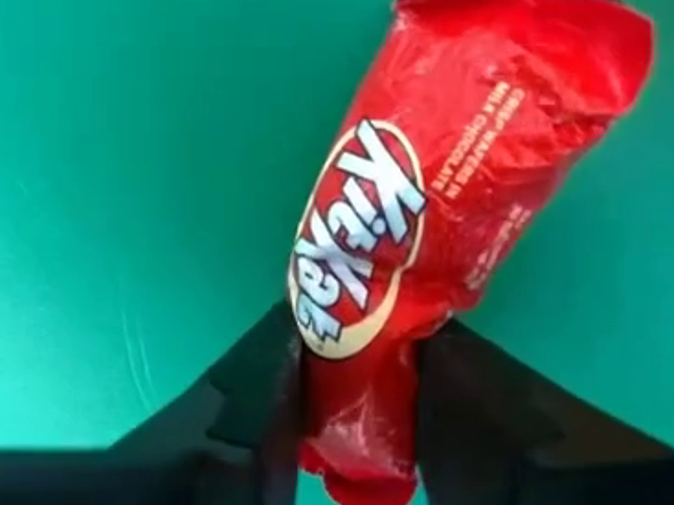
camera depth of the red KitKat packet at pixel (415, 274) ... 83 millimetres.
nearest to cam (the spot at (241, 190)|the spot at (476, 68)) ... The spot at (476, 68).
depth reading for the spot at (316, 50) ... 90 millimetres.
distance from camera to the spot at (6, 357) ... 106 millimetres.
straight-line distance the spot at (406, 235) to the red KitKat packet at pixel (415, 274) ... 6 millimetres.
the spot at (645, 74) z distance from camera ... 74 millimetres.
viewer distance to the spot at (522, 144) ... 76 millimetres.
